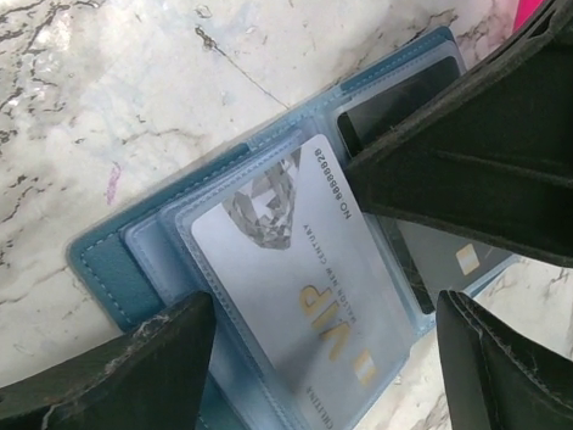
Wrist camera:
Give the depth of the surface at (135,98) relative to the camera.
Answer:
Close to 5.9 inches.
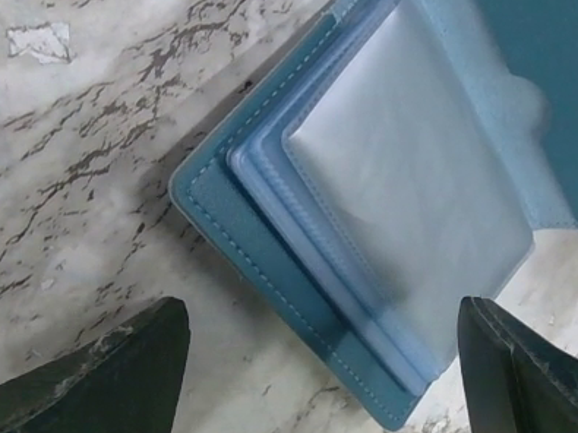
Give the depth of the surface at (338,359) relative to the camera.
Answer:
Close to 6.2 inches.
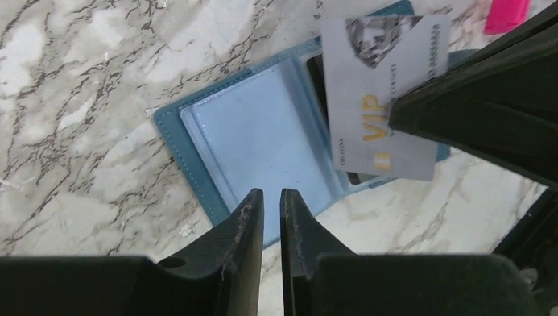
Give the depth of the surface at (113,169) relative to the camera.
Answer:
Close to 7.1 inches.
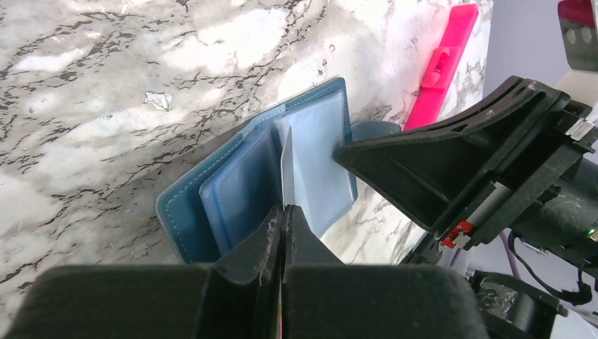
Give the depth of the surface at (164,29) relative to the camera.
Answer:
Close to 5.0 inches.
